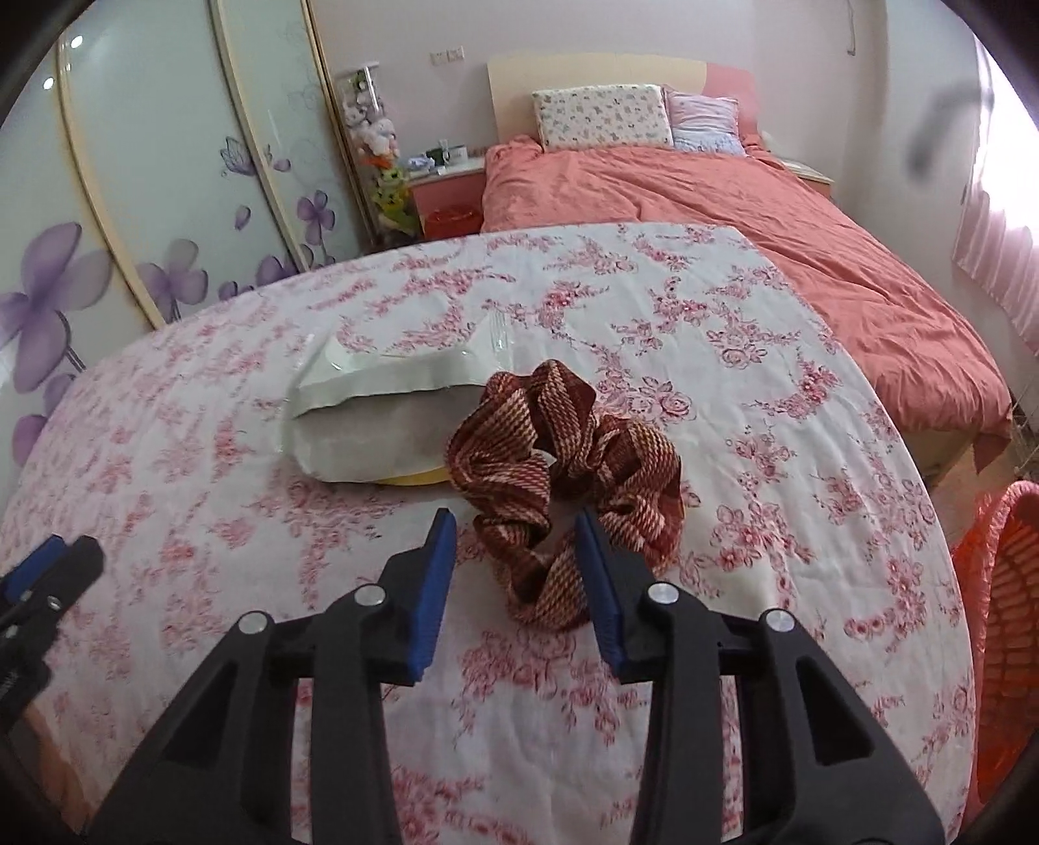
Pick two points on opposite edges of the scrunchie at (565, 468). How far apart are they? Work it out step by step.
Physical size ≈ 7.6 cm
Edges: (474, 529), (665, 436)
Apparent size = √((665 - 474)² + (529 - 436)²) = 212 px
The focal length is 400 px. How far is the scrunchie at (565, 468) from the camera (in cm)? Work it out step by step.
Depth = focal length × physical size / apparent size = 400 × 7.6 / 212 = 14.3 cm
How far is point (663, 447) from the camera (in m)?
0.14
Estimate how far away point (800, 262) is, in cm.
77.5
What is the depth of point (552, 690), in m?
0.12
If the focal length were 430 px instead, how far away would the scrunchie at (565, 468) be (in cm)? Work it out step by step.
Depth = focal length × physical size / apparent size = 430 × 7.6 / 212 = 15.4 cm
